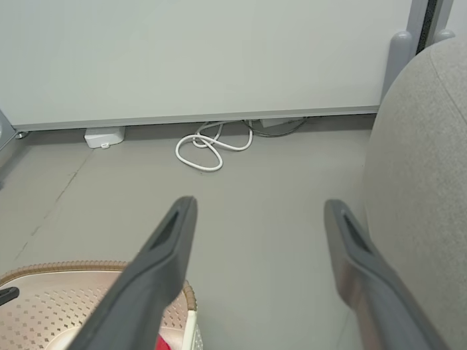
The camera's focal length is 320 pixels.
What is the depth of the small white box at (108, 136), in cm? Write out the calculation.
True span: about 9.8 cm
Endpoints: (85, 138), (124, 136)
Span in the image = sqrt((124 - 85)^2 + (138 - 136)^2) = 39 px
Distance from the camera = focal length * true span / span in the image = 320 * 9.8 / 39 = 80.4 cm
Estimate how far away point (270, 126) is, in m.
0.823
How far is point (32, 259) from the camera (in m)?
0.611
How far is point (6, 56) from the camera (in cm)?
67.7
